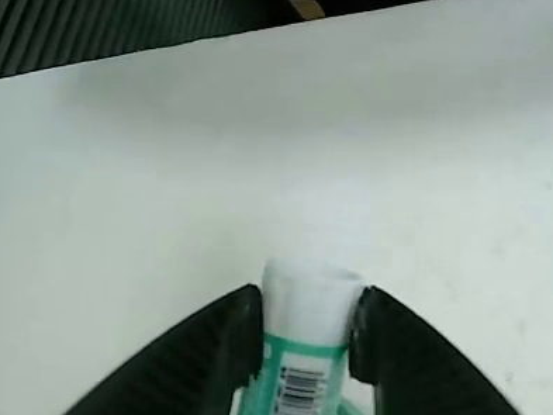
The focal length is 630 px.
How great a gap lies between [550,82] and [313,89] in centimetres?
15.8

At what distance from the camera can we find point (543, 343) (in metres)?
0.316

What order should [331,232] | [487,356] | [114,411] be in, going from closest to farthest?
[114,411] < [487,356] < [331,232]

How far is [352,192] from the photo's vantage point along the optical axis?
0.400m

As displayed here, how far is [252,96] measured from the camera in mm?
469

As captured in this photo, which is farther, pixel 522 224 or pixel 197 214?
pixel 197 214

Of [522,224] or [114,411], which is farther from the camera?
[522,224]

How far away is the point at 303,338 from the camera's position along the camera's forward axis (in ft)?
0.433

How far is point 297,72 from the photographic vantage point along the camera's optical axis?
45.8cm

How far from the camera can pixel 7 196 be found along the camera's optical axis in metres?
0.546

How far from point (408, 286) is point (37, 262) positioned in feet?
0.962

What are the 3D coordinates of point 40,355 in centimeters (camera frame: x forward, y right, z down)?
(46.0, -16.6, 10.4)

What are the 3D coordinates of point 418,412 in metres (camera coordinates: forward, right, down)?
(0.096, 0.022, 0.031)

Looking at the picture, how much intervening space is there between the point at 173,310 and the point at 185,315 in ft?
0.034

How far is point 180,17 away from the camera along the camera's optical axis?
1091 millimetres

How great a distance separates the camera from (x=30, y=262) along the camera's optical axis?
502mm

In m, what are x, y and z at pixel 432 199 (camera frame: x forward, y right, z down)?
(0.374, 0.093, -0.005)

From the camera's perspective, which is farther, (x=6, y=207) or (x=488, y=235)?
(x=6, y=207)

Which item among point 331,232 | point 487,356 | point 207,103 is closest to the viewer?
point 487,356

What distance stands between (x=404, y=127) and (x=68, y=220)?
27.0 centimetres

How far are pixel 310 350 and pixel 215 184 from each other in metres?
0.327

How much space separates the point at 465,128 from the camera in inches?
15.03

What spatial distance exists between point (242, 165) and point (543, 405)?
0.807 feet
